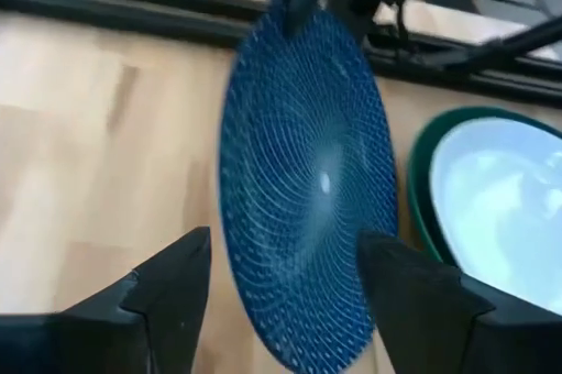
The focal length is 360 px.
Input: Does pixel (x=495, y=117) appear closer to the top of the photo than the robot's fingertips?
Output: Yes.
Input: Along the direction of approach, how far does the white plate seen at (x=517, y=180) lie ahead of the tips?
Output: Roughly 22.5 centimetres ahead of the tips.
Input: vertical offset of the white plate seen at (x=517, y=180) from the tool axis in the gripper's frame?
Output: The up/down offset of the white plate seen at (x=517, y=180) from the tool axis, in the gripper's frame, is 6.3 centimetres down.
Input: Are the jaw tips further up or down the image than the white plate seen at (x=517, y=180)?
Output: The jaw tips are further down in the image.
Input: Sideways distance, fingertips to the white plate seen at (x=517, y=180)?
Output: Roughly 24.5 centimetres to the right for the white plate seen at (x=517, y=180).
